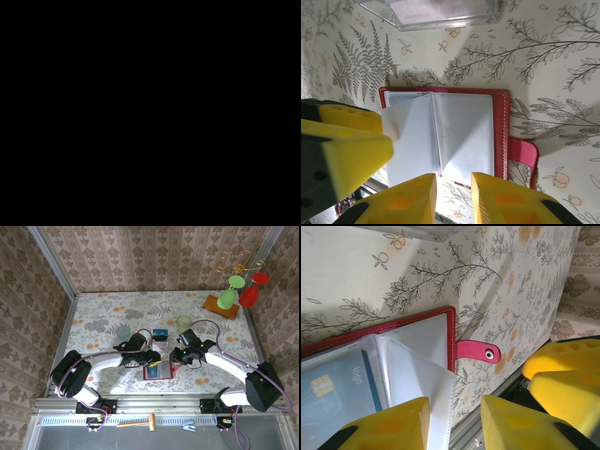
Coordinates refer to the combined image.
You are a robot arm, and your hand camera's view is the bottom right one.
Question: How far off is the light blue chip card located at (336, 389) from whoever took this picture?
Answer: 10.1 cm

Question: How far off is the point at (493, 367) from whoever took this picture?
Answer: 28.9 cm

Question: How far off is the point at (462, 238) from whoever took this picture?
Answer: 15.1 cm

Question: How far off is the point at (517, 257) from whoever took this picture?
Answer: 23.8 cm

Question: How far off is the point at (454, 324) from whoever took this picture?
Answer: 16.7 cm

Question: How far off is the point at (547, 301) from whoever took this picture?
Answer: 42.0 cm

